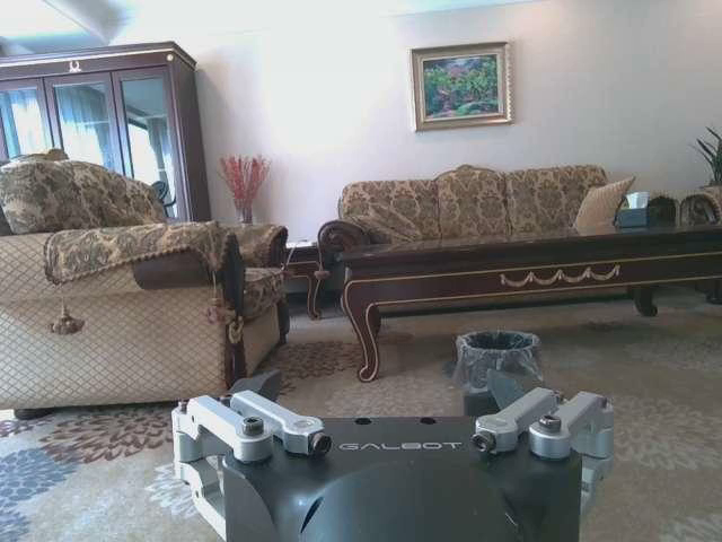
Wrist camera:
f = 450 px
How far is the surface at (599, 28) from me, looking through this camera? Its depth is about 139.0 inches.
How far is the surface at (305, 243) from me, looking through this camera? Its depth is about 115.7 inches.
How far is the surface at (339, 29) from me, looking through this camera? Its depth is about 141.3 inches.
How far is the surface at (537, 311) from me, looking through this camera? Its depth is about 109.7 inches.
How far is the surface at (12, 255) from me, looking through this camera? Its depth is about 55.8 inches.
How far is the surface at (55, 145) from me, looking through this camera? Its depth is about 128.3 inches.
